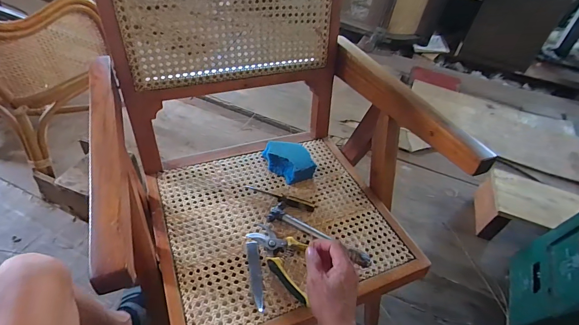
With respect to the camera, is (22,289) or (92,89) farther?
(92,89)

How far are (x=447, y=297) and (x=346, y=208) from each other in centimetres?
60.4

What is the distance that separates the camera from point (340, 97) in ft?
5.332

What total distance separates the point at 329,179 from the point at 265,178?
16.2 centimetres

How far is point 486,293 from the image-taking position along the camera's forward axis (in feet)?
3.604

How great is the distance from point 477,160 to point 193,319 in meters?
0.537

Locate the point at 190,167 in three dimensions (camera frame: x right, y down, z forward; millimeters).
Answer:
(-246, 12, 804)

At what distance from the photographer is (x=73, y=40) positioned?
3.602 ft

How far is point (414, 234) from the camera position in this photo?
4.547 feet

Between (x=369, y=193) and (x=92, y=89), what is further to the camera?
(x=369, y=193)

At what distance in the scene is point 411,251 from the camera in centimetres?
67.4

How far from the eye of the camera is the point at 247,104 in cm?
171.9

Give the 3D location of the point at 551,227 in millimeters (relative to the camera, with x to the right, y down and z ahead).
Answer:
(882, 219, 1090)

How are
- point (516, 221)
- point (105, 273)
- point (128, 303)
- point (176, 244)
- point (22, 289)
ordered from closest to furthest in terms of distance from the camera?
point (105, 273) < point (22, 289) < point (176, 244) < point (128, 303) < point (516, 221)

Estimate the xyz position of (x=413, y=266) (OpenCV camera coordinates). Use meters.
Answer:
(0.248, 0.210, 0.650)

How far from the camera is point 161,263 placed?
2.022 ft

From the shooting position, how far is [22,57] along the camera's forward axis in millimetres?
1001

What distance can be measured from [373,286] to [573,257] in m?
0.693

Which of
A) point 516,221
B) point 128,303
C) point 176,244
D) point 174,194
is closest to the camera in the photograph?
point 176,244

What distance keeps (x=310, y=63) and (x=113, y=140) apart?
1.637 feet

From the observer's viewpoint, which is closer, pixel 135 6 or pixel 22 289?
pixel 22 289

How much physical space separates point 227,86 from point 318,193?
333mm

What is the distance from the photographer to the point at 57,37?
1064 millimetres
